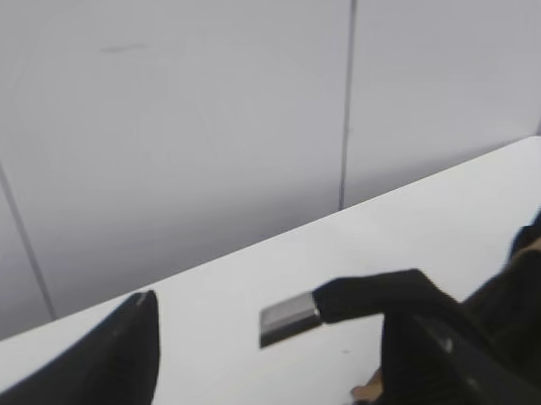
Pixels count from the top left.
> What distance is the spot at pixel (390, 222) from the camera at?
About 56.5 centimetres.
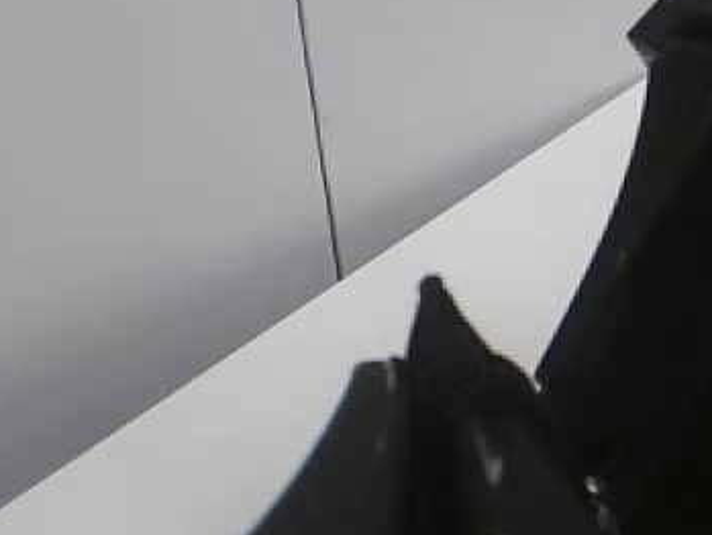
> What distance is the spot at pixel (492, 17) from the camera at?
About 68.8 centimetres.
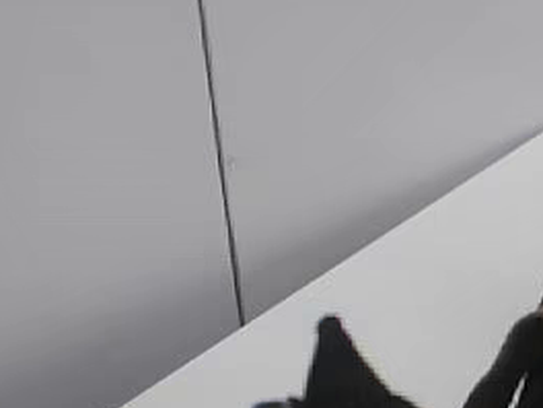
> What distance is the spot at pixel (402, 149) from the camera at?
About 73.7 centimetres.
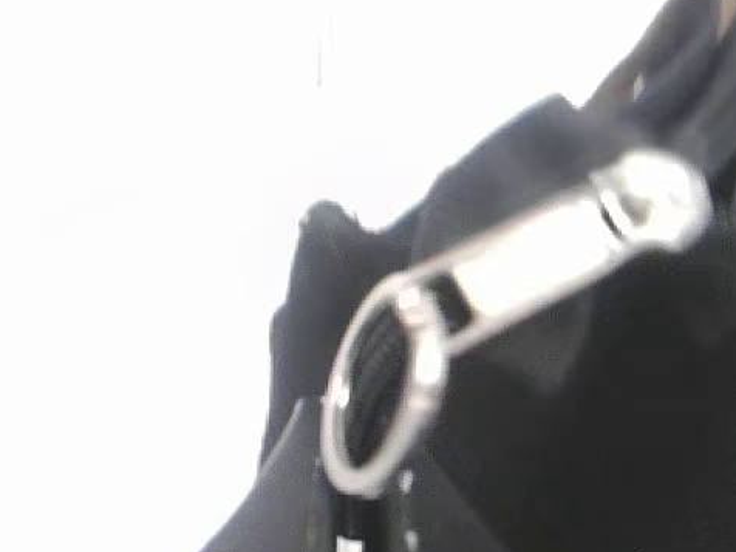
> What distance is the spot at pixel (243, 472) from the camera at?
About 32.7 centimetres.
